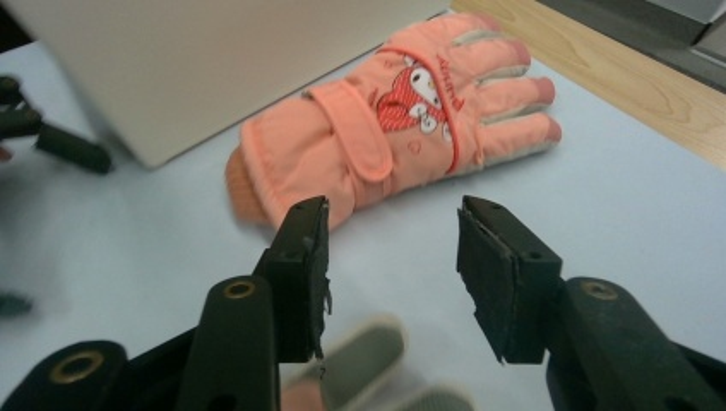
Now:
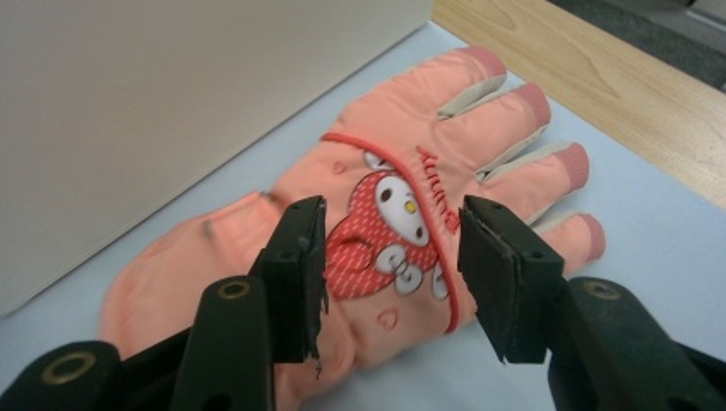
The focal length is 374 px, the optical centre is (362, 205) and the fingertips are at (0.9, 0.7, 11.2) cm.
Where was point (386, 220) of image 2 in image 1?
[416, 91]
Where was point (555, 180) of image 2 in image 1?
[528, 91]
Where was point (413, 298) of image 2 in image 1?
[431, 137]
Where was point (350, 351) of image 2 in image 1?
[389, 165]
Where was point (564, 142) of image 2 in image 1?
[537, 74]
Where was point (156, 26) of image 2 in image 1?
out of view
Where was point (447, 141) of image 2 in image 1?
[457, 57]
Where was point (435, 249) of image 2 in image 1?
[445, 114]
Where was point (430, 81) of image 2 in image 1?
[447, 24]
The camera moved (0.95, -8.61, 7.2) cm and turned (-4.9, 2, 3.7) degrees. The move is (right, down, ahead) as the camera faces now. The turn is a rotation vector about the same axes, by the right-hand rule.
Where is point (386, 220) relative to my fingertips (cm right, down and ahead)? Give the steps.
Same point in image 1: (416, 91)
Lens distortion: small
With the camera's turn undone = (416, 91) rotated by (4.9, -2, -3.7) degrees = (395, 53)
Parallax in y = 53 - 220 = -167 px
Pixels from centre = 53 - 205 = -152 px
Depth = (focal length · move down - pixels from centre · move ahead) / parallax = (374 · (-8.61) - (-152) · 7.2) / (-167) = (-3220.14 - (-1094.4)) / (-167) = -2125.74 / (-167) = 12.7 cm
Right of the camera = (x - centre x) · depth / focal length = (386 - 362) · 12.7 / 374 = 0.8 cm
Down from the camera = (y - centre y) · depth / focal length = (220 - 205) · 12.7 / 374 = 0.5 cm
Offset = (right, down, depth) - fingertips = (0.8, 0.5, 12.7) - (0.9, 0.7, 11.2) = (-0.1, -0.2, 1.5) cm
Is that point where the fingertips would close? no
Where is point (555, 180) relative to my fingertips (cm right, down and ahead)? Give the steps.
Same point in image 1: (528, 91)
Lens distortion: small
With the camera's turn undone = (528, 91) rotated by (4.9, -2, -3.7) degrees = (509, 47)
Parallax in y = 47 - 180 = -133 px
Pixels from centre = 47 - 205 = -158 px
Depth = (focal length · move down - pixels from centre · move ahead) / parallax = (374 · (-8.61) - (-158) · 7.2) / (-133) = (-3220.14 - (-1137.6)) / (-133) = -2082.54 / (-133) = 15.7 cm
Right of the camera = (x - centre x) · depth / focal length = (555 - 362) · 15.7 / 374 = 8.1 cm
Down from the camera = (y - centre y) · depth / focal length = (180 - 205) · 15.7 / 374 = -1.0 cm
Offset = (right, down, depth) - fingertips = (8.1, -1.0, 15.7) - (0.9, 0.7, 11.2) = (7.2, -1.7, 4.5) cm
Is that point where the fingertips would close? no
